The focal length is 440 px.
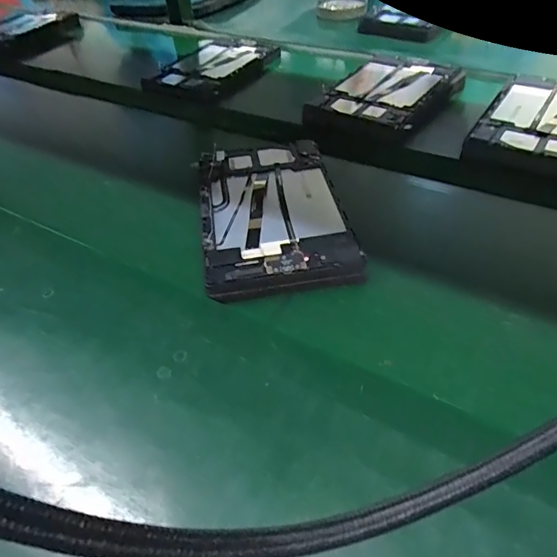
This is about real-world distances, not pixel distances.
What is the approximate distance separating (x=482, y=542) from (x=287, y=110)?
723mm

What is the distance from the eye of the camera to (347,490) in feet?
0.96

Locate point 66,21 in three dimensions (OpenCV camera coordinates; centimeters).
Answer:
(-51.1, -62.0, 107.0)

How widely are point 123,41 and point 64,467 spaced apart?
5.246 ft

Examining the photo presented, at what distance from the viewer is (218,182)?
0.53m

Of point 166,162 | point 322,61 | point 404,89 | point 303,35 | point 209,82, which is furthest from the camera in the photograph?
point 166,162

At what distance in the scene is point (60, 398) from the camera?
356mm

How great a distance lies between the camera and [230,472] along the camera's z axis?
0.999ft

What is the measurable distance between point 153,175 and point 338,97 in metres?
1.18

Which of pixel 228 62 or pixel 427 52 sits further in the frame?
pixel 427 52

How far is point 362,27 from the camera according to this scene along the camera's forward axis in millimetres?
915

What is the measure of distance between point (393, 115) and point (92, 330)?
1.554 feet

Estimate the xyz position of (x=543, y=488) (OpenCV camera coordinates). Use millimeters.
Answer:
(167, 132, 280)

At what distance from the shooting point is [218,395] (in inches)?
13.68

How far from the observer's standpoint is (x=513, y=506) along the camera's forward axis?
272 millimetres

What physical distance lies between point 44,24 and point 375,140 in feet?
2.92

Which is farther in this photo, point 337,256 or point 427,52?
point 427,52

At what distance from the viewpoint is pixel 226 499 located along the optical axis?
11.55 inches

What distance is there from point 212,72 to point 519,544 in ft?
2.58

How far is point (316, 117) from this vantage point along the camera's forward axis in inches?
25.90

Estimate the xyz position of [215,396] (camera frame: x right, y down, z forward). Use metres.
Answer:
(-0.049, 0.092, 0.347)

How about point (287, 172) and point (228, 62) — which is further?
point (228, 62)

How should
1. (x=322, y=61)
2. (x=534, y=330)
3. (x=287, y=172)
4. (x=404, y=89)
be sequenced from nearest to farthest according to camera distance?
(x=534, y=330) < (x=287, y=172) < (x=404, y=89) < (x=322, y=61)
